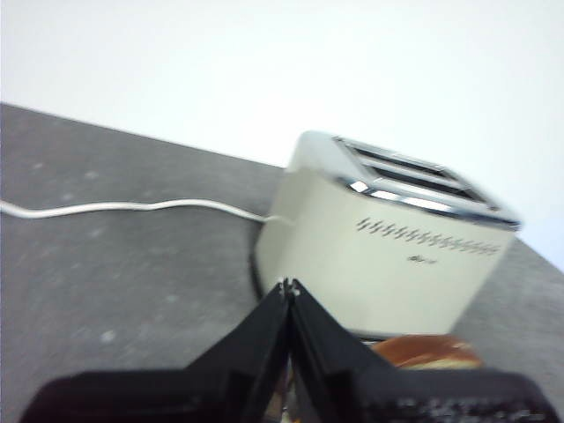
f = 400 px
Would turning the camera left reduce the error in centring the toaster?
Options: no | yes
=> no
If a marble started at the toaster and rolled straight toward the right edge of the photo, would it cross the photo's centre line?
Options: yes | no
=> no
